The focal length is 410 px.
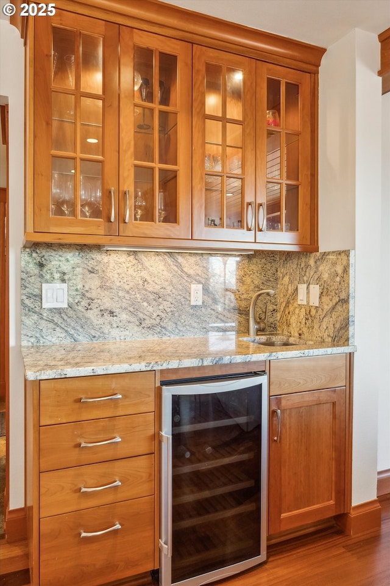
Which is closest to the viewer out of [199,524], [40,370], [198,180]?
[40,370]

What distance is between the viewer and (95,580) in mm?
1547

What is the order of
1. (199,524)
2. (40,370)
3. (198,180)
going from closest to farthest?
(40,370), (199,524), (198,180)

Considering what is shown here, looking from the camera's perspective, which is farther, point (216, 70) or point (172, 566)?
point (216, 70)

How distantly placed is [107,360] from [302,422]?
100cm

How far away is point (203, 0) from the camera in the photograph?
6.03ft

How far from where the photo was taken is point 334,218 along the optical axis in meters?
2.23

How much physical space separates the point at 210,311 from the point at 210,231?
0.57 m

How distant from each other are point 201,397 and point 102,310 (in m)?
0.77

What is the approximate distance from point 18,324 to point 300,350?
1362mm

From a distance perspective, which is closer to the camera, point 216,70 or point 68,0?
point 68,0

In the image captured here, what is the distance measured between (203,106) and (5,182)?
311 centimetres

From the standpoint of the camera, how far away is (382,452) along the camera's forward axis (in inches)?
97.0

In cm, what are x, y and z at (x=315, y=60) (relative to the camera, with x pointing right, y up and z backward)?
(67, 128, -227)

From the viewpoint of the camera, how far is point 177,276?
2336 millimetres

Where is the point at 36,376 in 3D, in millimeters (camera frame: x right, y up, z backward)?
(-553, -292, -1431)

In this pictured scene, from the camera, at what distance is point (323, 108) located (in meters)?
2.30

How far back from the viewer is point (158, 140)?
1931mm

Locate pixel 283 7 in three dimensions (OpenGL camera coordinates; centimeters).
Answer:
(41, 131, -189)

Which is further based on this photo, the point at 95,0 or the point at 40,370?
the point at 95,0

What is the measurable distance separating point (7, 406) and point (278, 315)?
164 cm

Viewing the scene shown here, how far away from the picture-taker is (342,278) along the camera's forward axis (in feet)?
7.13

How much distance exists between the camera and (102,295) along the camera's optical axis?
84.8 inches
